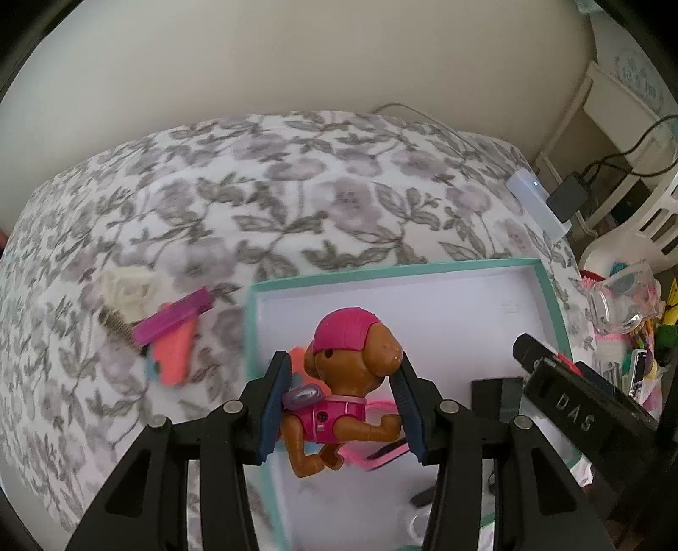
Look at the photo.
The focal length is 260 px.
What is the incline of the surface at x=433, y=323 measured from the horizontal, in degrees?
2°.
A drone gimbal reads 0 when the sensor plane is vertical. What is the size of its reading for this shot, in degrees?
64°.
